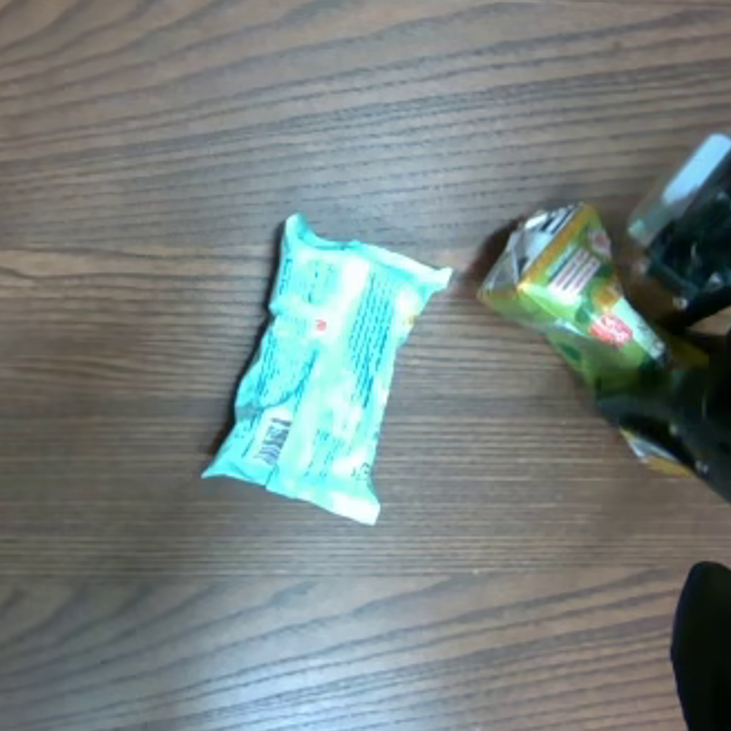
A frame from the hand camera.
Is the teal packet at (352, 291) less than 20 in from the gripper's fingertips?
Yes.
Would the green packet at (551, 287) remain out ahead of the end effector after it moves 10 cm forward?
Yes.
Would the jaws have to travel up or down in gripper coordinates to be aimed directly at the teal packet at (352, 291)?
Down.
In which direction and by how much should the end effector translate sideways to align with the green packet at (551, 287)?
Right 110 mm.
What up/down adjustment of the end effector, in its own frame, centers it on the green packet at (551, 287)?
Down 36 mm.
